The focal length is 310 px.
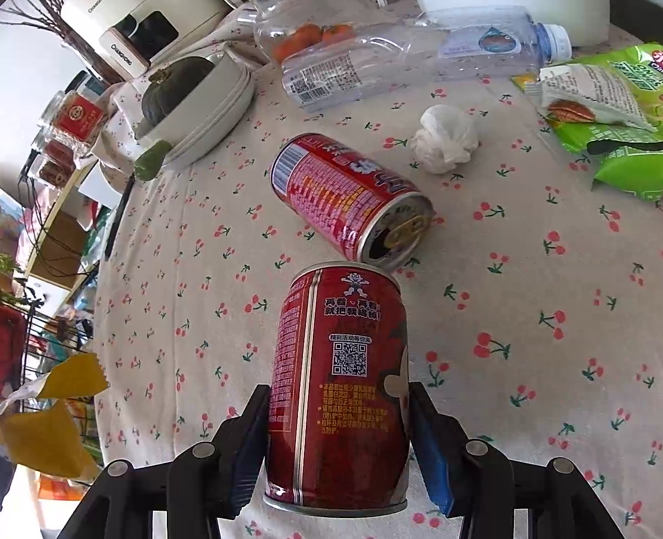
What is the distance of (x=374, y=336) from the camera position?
0.097m

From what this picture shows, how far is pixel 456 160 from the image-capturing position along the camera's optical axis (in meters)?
0.158

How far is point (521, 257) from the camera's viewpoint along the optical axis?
0.444ft

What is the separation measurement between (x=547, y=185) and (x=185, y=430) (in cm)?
28.8

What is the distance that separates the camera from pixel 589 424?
0.088 meters

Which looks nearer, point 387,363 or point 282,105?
point 387,363

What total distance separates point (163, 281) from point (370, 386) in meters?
0.250

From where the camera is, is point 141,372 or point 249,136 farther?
point 249,136

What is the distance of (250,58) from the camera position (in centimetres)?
38.9

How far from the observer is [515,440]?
102mm

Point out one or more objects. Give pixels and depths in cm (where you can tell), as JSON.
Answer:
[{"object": "red drink can", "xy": [338, 386], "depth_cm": 8.7}, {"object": "cherry-print table", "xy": [561, 360], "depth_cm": 10.7}, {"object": "green snack bag", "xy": [638, 169]}, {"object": "crumpled white tissue", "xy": [445, 137], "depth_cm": 15.5}, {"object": "empty clear plastic bottle", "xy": [417, 57]}]

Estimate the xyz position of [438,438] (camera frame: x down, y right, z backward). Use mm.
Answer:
(47, 31, -74)

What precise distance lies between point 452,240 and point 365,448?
118 millimetres

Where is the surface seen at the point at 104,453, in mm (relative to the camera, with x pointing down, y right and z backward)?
(177, -240, -207)

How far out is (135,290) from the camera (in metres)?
0.288

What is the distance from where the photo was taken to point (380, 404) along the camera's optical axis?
0.086m

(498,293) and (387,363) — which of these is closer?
(387,363)

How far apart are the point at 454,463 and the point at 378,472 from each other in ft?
0.078
